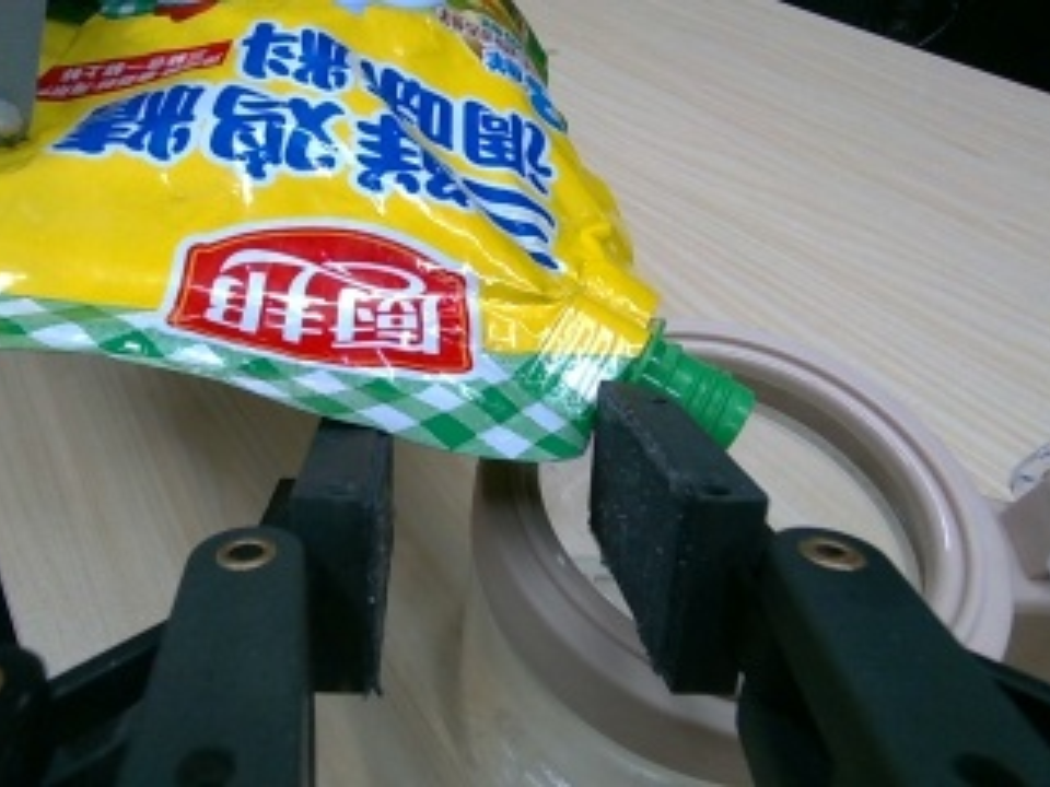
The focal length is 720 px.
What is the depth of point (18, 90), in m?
0.106
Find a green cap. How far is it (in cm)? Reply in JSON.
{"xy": [667, 368], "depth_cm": 9.5}
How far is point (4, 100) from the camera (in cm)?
10.6
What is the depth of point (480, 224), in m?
0.106
